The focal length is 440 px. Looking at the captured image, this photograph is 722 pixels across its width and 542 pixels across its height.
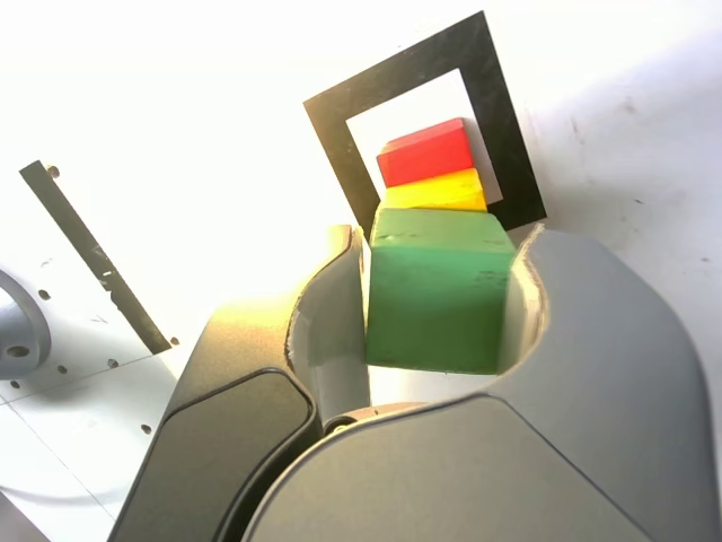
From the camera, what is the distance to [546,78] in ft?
0.676

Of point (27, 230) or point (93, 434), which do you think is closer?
point (27, 230)

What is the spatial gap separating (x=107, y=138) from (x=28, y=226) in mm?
98

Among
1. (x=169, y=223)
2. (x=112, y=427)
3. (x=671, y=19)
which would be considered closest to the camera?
(x=671, y=19)

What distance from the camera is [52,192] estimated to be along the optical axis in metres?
0.282

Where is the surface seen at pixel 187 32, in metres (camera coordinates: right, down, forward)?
(-0.088, -0.124, 0.226)

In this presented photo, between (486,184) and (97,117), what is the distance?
0.225 metres

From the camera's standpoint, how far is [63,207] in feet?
0.937

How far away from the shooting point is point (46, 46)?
0.242 meters

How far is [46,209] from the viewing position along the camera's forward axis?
11.37 inches

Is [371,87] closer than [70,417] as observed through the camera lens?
Yes

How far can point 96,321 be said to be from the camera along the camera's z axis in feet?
1.062

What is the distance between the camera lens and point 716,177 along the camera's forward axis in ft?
0.692

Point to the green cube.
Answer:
(437, 293)

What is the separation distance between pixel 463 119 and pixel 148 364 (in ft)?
0.922

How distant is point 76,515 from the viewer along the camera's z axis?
17.46 inches

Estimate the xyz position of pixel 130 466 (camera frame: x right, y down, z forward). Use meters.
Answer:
(-0.205, 0.176, 0.393)

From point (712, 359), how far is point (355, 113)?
246 mm
